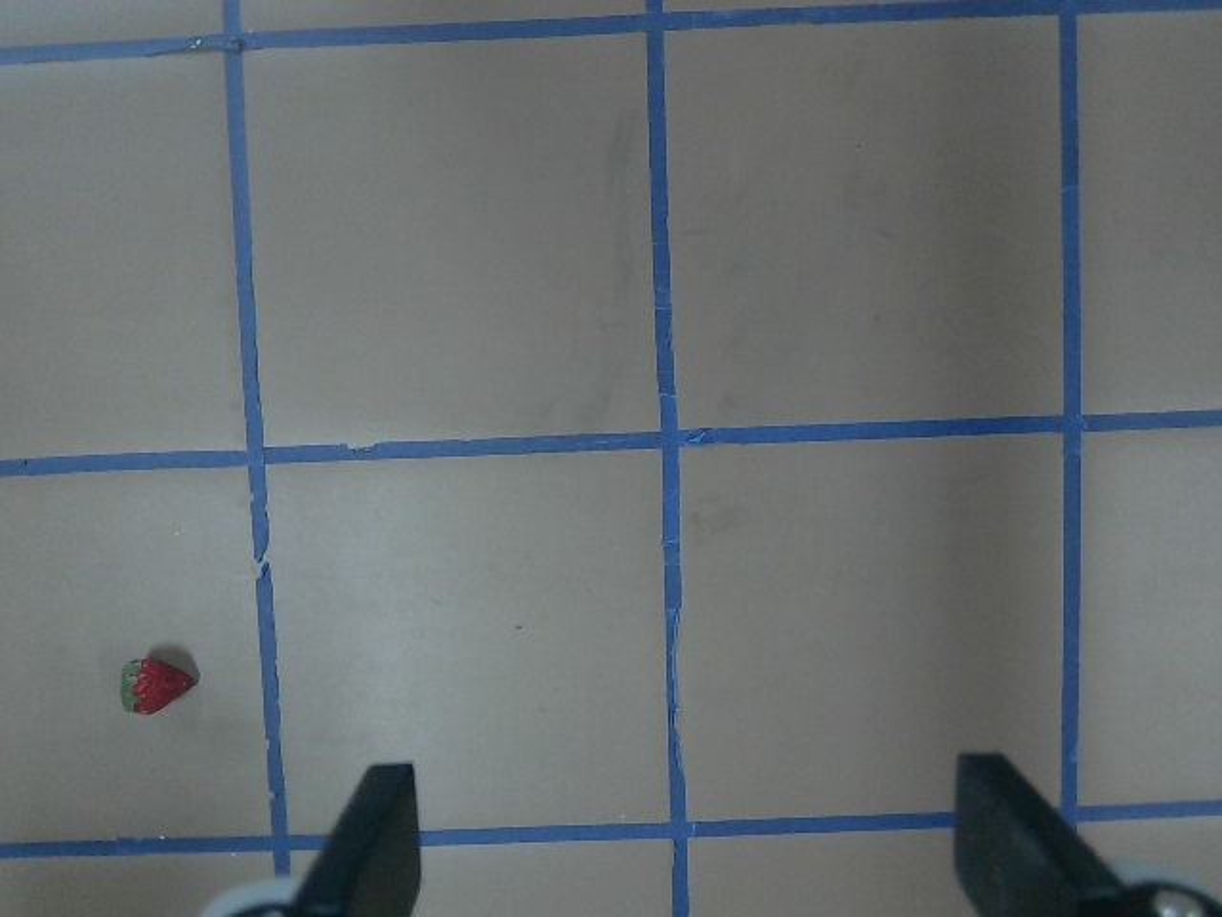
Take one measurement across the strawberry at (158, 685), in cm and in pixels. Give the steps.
Real size ≈ 2.8 cm
Edge pixels: (158, 660), (158, 709)
Size in the image = 709 − 660 = 49 px
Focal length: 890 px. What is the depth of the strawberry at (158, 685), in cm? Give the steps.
Depth = focal length × real size / size in the image = 890 × 2.8 / 49 = 50.9 cm
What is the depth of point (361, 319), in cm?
51.8
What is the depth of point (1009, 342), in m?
0.519
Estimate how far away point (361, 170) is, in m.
0.512
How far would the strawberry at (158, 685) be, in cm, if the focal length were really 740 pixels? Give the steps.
Depth = focal length × real size / size in the image = 740 × 2.8 / 49 = 42.3 cm
